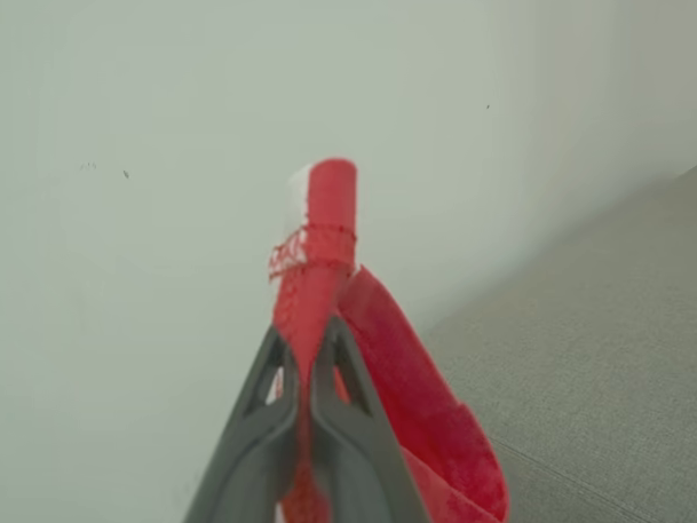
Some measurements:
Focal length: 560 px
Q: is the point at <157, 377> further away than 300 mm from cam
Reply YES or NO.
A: YES
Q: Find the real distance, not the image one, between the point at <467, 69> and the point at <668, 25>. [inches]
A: Approximately 25.8 in
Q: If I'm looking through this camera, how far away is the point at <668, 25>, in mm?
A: Approximately 1237 mm
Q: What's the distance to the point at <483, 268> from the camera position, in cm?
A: Approximately 99.9 cm
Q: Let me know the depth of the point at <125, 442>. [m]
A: Approximately 0.614 m
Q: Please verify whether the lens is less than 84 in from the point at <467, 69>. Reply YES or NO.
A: YES
